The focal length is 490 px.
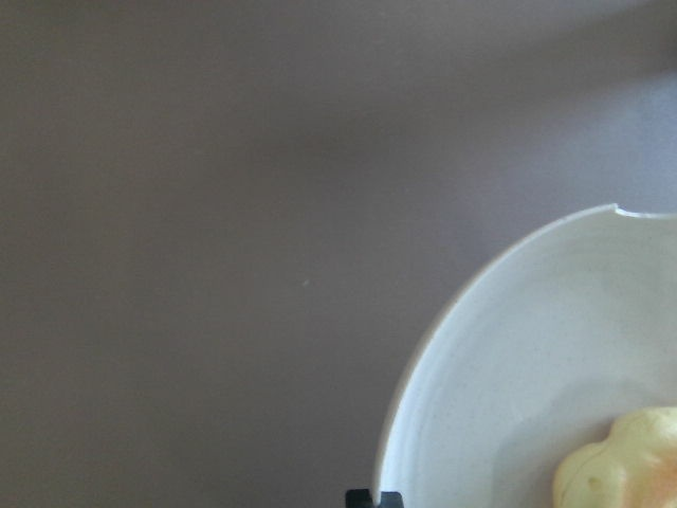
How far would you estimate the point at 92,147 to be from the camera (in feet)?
0.762

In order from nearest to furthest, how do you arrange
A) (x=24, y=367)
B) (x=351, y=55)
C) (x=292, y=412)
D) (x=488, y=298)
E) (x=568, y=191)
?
(x=488, y=298) < (x=24, y=367) < (x=292, y=412) < (x=351, y=55) < (x=568, y=191)

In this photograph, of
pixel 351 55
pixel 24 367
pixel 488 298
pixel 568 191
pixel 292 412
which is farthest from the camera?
pixel 568 191

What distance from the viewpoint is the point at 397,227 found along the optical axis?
278 mm

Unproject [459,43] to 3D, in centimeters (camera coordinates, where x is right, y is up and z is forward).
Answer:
(7.3, 12.9, 29.9)

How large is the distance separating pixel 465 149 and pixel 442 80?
43mm

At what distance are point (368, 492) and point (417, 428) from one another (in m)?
0.026

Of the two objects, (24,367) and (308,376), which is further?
(308,376)

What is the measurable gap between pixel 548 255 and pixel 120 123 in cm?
20.1

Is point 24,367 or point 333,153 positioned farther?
point 333,153

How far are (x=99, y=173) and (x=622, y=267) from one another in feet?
0.756

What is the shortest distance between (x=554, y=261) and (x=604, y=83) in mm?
217

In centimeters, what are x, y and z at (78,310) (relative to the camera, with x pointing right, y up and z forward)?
(-12.0, -2.5, 22.7)

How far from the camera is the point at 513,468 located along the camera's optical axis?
17.6 centimetres

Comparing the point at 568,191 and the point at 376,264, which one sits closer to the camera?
the point at 376,264

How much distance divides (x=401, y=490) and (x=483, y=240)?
0.172 metres

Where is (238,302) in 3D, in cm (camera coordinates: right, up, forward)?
(-5.1, -2.3, 24.9)

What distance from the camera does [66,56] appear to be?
231 millimetres

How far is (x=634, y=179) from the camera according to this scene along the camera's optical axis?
1.096 feet

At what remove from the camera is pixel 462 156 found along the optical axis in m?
0.294

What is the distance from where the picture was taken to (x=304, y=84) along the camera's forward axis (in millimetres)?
267

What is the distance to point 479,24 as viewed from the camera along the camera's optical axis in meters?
0.304

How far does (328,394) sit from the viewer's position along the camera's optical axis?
0.853 feet
